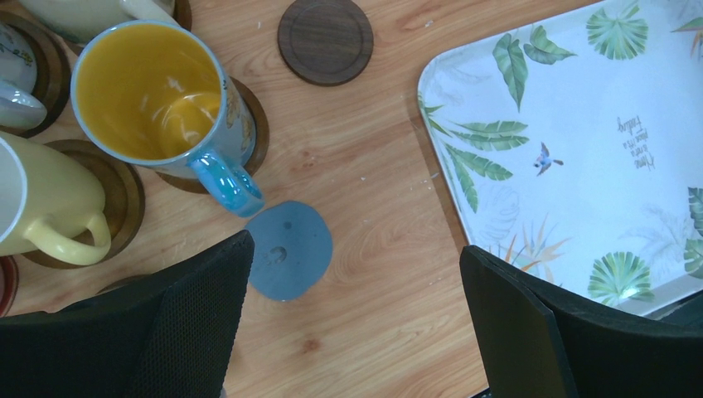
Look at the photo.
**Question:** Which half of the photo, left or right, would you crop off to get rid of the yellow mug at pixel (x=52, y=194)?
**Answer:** left

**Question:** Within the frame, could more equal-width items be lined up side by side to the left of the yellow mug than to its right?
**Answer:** no

